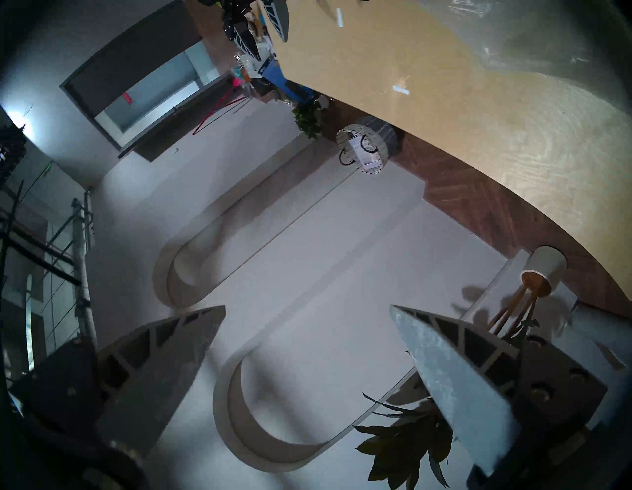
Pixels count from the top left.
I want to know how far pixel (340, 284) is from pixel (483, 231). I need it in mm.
1101 millimetres
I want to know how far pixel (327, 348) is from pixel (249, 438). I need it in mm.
805 millimetres
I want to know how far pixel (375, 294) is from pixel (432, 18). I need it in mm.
1554 millimetres
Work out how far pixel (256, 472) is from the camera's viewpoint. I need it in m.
1.157 metres
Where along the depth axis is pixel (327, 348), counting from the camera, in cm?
158.0 centimetres
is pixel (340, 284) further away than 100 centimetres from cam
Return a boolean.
True
